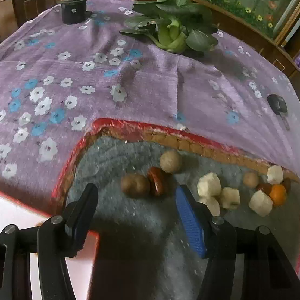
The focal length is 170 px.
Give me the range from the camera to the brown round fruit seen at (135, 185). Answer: The brown round fruit seen at (135, 185) has a depth from the camera of 5.4 in.
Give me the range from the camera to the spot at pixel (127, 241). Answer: The spot at pixel (127, 241) has a depth from the camera of 5.3 in.
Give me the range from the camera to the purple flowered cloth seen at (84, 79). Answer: The purple flowered cloth seen at (84, 79) has a depth from the camera of 7.9 in.
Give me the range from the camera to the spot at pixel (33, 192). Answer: The spot at pixel (33, 192) has a depth from the camera of 5.3 in.
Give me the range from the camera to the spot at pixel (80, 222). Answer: The spot at pixel (80, 222) has a depth from the camera of 3.0 in.
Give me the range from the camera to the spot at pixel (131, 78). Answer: The spot at pixel (131, 78) has a depth from the camera of 8.7 in.
